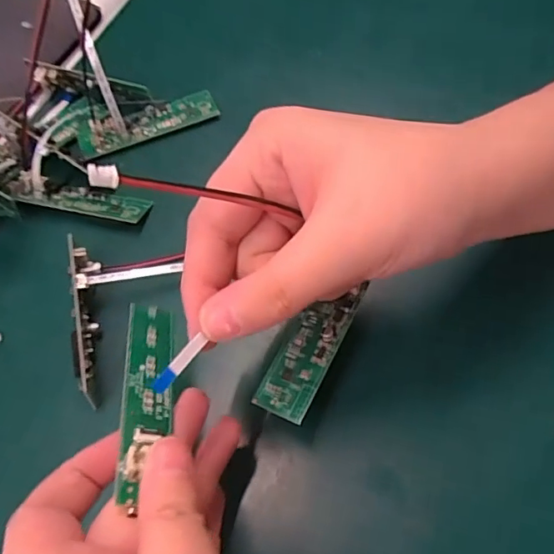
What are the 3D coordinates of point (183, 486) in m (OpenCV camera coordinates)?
(-0.027, 0.062, 0.155)

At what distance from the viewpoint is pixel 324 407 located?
0.803 feet

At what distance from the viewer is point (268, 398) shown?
0.213 metres

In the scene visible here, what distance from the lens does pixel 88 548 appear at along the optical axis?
5.75 inches

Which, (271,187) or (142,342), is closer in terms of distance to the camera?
(271,187)

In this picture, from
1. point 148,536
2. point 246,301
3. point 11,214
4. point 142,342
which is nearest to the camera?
point 148,536

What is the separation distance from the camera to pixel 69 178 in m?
0.303

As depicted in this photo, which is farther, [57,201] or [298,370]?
[57,201]

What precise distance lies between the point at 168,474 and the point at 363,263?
0.086 metres

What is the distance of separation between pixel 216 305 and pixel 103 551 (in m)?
0.076

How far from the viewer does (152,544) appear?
0.139 metres

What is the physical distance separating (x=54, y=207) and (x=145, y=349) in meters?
0.129

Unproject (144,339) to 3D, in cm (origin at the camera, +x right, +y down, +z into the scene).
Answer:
(-5.1, 2.4, 20.7)

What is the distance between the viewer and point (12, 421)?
0.844ft

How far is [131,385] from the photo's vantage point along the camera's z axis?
188 mm

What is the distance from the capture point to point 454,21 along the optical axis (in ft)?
1.319

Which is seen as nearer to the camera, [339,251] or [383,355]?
[339,251]

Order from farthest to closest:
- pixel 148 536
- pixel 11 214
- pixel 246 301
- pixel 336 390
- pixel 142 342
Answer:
pixel 11 214 > pixel 336 390 > pixel 142 342 > pixel 246 301 > pixel 148 536

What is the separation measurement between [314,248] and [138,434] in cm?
8.4

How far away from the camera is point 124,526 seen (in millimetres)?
157

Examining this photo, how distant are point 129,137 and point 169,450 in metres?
0.209

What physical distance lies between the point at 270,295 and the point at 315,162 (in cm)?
4.5

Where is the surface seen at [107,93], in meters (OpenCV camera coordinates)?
(-0.093, -0.100, 0.294)
